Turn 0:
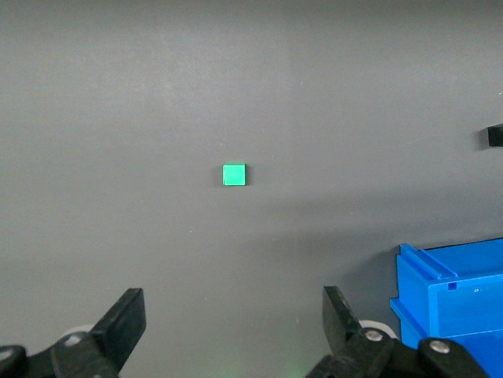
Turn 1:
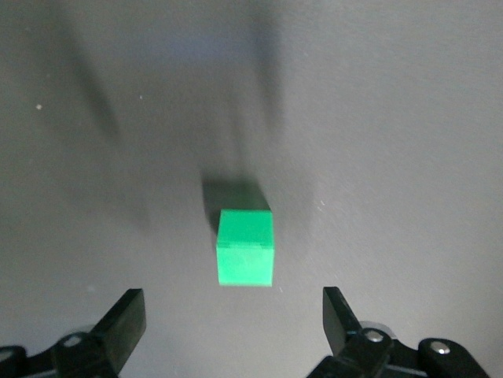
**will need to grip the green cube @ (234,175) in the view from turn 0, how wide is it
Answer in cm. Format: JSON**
{"result_cm": 4.3}

